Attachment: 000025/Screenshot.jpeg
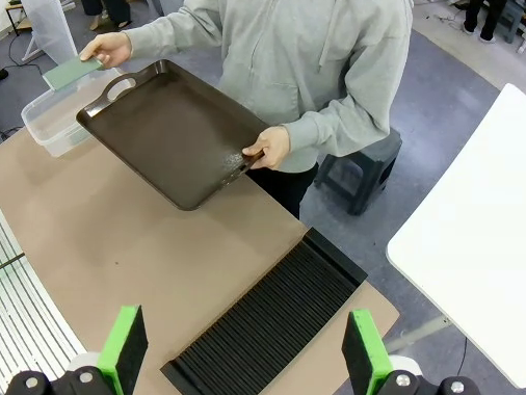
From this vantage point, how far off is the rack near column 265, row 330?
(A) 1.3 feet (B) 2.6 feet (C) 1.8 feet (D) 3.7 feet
B
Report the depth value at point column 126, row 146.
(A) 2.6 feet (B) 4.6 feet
A
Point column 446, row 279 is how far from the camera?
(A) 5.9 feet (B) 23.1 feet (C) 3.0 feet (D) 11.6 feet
C
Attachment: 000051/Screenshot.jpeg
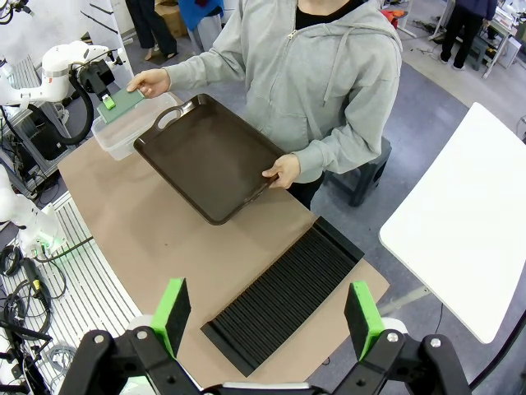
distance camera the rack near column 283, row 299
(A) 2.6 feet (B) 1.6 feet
A
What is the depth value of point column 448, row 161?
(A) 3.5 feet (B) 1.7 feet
A
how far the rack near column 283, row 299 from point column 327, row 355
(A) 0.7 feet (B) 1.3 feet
A
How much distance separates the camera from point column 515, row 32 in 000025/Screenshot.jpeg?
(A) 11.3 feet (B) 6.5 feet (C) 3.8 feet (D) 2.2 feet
A
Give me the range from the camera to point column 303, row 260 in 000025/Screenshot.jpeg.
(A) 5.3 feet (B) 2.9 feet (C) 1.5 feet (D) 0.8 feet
B
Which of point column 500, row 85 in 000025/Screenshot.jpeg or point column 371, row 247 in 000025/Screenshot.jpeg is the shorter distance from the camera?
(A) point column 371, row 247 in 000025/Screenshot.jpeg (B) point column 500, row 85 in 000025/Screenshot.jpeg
A
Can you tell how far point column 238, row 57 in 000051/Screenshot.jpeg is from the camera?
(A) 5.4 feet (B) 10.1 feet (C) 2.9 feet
C
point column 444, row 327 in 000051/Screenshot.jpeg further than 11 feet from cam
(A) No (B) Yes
A
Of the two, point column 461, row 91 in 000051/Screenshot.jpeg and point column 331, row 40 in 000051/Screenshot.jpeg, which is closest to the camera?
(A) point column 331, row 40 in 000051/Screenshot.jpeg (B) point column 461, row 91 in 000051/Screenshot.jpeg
A
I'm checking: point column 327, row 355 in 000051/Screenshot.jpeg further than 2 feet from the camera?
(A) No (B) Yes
B
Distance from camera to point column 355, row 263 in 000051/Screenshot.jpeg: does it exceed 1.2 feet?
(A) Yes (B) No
A
